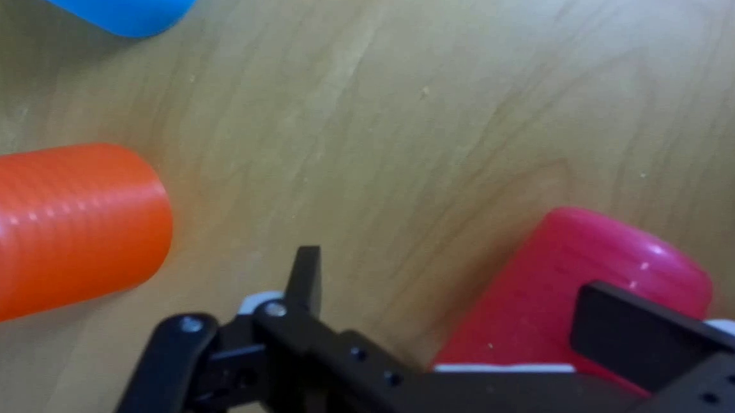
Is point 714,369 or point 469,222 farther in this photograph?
point 469,222

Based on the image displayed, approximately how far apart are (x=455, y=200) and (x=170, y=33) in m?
0.15

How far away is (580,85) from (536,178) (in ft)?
0.14

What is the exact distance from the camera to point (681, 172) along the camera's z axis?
0.19 m

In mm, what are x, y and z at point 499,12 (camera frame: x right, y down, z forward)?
(54, -80, 195)

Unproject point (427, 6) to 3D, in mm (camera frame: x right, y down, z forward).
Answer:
(25, -84, 199)

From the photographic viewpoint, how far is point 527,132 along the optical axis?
0.20m

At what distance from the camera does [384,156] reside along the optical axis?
0.21 meters

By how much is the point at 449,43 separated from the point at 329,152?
6.9cm

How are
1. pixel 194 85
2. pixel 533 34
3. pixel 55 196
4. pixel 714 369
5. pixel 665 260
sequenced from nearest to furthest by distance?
pixel 714 369, pixel 665 260, pixel 55 196, pixel 533 34, pixel 194 85

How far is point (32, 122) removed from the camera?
23.5cm

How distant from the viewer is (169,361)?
0.09 m

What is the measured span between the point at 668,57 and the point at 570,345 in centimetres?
12.1

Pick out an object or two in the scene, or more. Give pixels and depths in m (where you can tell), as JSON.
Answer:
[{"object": "orange cup", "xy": [66, 231], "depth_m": 0.173}, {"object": "blue cup", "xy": [136, 4]}]

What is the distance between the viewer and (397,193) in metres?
0.21

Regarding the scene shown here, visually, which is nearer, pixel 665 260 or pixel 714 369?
pixel 714 369

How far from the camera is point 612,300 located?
13.6 cm

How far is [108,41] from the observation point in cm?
22.4
